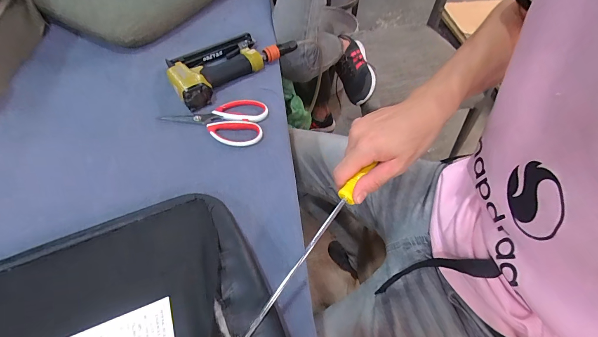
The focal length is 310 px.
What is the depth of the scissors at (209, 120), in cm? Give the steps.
Opposite edges: (160, 119), (265, 104)
Real span parallel to the image plane ≈ 18.0 cm
Span in the image = √((265 − 160)² + (119 − 104)²) = 106 px
Distance from the camera = focal length × real span / span in the image = 310 × 18.0 / 106 = 52.6 cm
